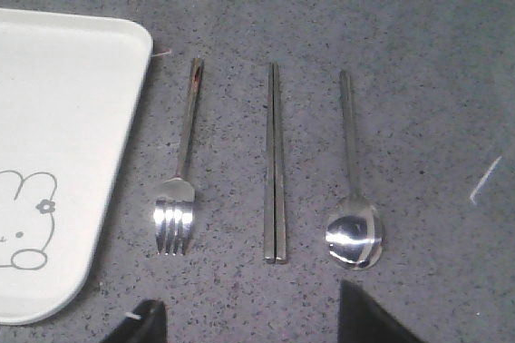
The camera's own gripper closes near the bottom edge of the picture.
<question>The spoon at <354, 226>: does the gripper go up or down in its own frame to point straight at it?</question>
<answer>Down</answer>
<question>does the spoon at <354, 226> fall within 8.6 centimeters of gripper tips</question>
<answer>No</answer>
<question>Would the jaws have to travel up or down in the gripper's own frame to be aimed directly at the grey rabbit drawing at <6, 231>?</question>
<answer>Down</answer>
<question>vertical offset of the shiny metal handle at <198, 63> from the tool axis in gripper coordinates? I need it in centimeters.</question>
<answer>Up 5.2 centimeters</answer>
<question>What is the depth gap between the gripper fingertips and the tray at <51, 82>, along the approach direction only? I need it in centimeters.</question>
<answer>Around 26.4 centimeters</answer>
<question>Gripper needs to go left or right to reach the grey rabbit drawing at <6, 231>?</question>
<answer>Left</answer>
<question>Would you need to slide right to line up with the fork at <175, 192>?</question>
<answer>No</answer>
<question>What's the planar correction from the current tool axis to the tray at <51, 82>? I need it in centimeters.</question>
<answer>Left 15.8 centimeters / up 3.9 centimeters</answer>
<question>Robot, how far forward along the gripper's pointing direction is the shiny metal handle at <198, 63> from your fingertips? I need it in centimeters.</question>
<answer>Around 29.4 centimeters</answer>
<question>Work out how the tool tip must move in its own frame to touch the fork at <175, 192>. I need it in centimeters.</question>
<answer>Left 5.2 centimeters / down 2.5 centimeters / forward 18.4 centimeters</answer>
